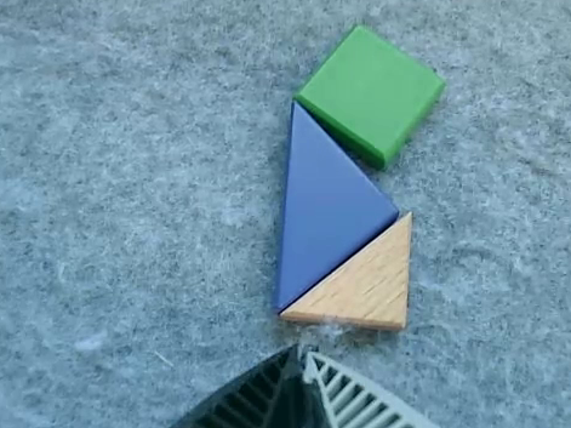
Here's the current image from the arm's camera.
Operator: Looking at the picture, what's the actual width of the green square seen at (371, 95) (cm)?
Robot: For the green square seen at (371, 95), the width is 3.2 cm.
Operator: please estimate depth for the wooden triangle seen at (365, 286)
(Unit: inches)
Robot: From where the picture was taken, the wooden triangle seen at (365, 286) is about 5.7 in away.
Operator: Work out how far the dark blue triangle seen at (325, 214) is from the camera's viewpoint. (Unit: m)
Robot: From the viewpoint of this photo, the dark blue triangle seen at (325, 214) is 0.150 m away.
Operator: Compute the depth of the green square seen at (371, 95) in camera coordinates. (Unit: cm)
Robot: The green square seen at (371, 95) lies at roughly 16.0 cm from the camera.
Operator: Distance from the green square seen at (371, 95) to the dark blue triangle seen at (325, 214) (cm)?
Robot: The dark blue triangle seen at (325, 214) and the green square seen at (371, 95) are 3.9 cm apart.
